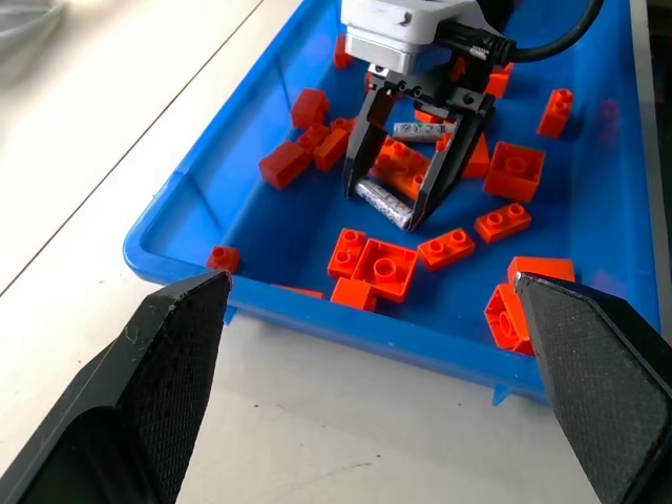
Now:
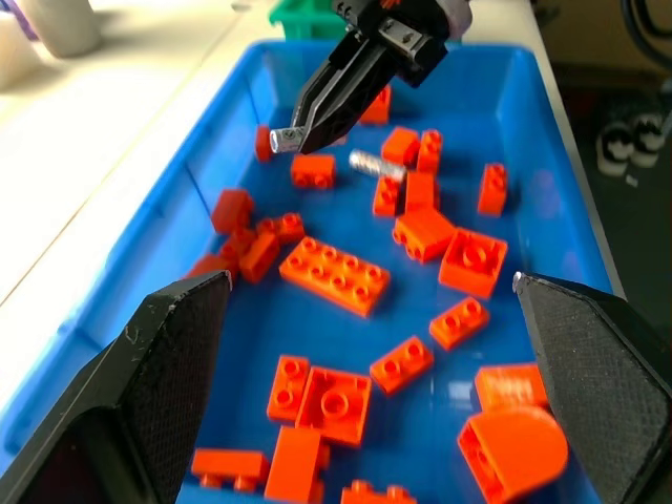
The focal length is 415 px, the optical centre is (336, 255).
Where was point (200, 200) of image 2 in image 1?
[284, 93]
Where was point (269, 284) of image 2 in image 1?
[337, 172]
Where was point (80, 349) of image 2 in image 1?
[189, 192]
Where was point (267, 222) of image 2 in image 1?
[340, 120]
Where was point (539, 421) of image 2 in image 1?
hidden
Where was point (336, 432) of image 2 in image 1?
[383, 287]
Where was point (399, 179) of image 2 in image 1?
hidden
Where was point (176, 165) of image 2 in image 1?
[270, 55]
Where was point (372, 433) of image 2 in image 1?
[413, 294]
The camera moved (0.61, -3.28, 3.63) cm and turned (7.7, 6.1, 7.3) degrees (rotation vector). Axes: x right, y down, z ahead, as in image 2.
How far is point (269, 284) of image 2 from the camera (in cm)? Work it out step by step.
Match in image 1: (337, 172)
Lens distortion: small
Without the rotation = (337, 172) rotated by (-7.7, -6.1, -7.3) degrees = (286, 232)
Shift in y = 232 - 284 = -52 px
Pixels from centre = 232 - 255 = -23 px
Depth = (focal length · move down - pixels from centre · move ahead) / shift = (415 · (-3.28) - (-23) · 3.63) / (-52) = (-1361.2 - (-83.49)) / (-52) = -1277.71 / (-52) = 24.6 cm
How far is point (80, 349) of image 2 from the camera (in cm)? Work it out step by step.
Match in image 1: (189, 192)
Lens distortion: small
Without the rotation = (189, 192) rotated by (-7.7, -6.1, -7.3) degrees = (135, 269)
Shift in y = 269 - 349 = -80 px
Pixels from centre = 269 - 255 = 14 px
Depth = (focal length · move down - pixels from centre · move ahead) / shift = (415 · (-3.28) - 14 · 3.63) / (-80) = (-1361.2 - 50.82) / (-80) = -1412.02 / (-80) = 17.7 cm
